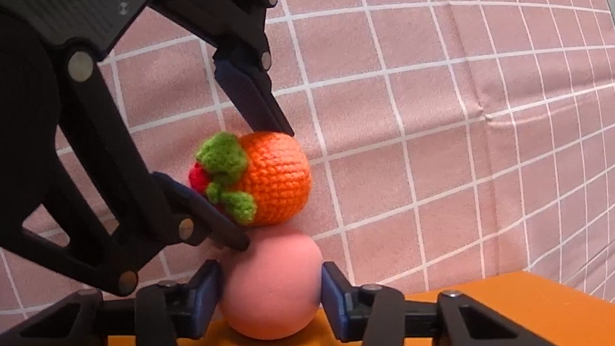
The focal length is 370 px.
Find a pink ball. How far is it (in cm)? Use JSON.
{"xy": [272, 289], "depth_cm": 14.5}
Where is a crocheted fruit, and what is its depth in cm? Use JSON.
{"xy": [272, 179], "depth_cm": 14.7}
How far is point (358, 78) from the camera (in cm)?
19.0
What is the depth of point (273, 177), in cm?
14.7
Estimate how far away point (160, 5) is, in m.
0.10
